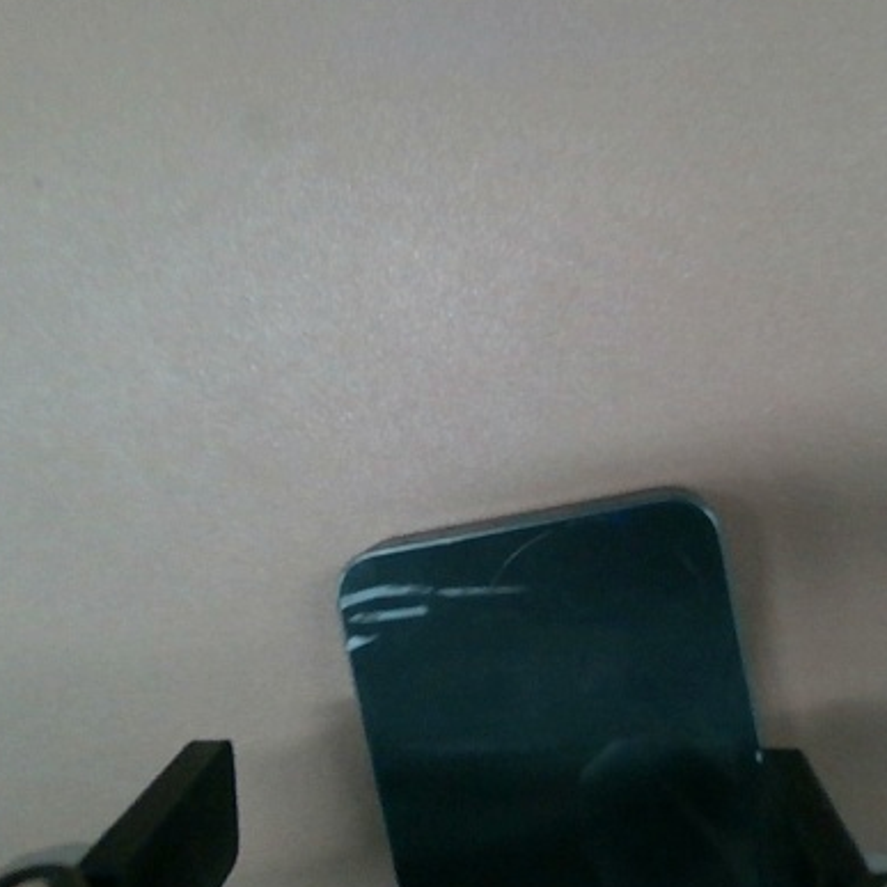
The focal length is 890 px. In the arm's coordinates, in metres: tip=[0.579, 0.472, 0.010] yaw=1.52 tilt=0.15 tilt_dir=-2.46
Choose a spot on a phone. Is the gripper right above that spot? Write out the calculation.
Phone: at (553, 695)
Where the gripper would land: (504, 768)
Gap right in the image ≈ 0.009 m
Gap up in the image ≈ 0.014 m
Image right, in the arm's axes = (cos(yaw), sin(yaw)) = (cos(1.52), sin(1.52)) = (0.051, 0.999)
Image up, in the arm's axes = (-sin(yaw), cos(yaw)) = (-0.999, 0.051)
Move = gap right × image right + gap up × image up = 0.009 × (0.051, 0.999) + 0.014 × (-0.999, 0.051) = (-0.014, 0.010) m
New position = tip + move = (0.579, 0.472) + (-0.014, 0.010) = (0.565, 0.482) m
Length of the move = √((-0.014)² + 0.010²) = 0.017 m
Lined up (within 0.02 m)? 0.017 < 0.02, so yes
